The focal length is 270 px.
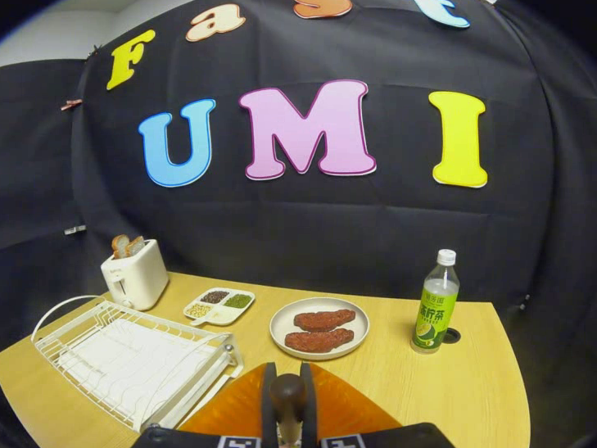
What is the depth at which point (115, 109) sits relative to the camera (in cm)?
78.5

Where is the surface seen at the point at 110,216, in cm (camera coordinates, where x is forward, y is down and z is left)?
(90.8, -6.3, 76.9)

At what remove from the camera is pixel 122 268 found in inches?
21.50

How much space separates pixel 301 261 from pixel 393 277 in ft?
0.852

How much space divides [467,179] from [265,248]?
0.596m

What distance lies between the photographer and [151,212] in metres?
0.840

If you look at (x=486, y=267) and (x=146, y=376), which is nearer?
(x=146, y=376)

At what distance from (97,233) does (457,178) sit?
1.312 meters

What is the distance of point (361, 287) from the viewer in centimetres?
71.3

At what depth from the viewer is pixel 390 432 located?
2.18 inches

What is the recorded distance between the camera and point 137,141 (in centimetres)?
78.6

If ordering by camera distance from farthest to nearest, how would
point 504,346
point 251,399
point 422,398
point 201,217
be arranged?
point 201,217
point 504,346
point 422,398
point 251,399

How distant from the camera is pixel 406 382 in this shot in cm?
32.5

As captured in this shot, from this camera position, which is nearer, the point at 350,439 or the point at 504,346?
the point at 350,439

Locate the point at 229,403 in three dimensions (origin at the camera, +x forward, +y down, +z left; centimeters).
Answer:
(8.4, 8.4, 2.9)

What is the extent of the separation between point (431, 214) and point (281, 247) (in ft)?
1.372

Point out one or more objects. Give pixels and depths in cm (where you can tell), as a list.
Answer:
- brown-handled spoon (288,398)
- orange plate (345,411)
- green bottle (436,302): 36.0 cm
- toaster (135,275): 56.8 cm
- white dish rack (133,361): 38.4 cm

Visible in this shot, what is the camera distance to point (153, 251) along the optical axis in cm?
69.5
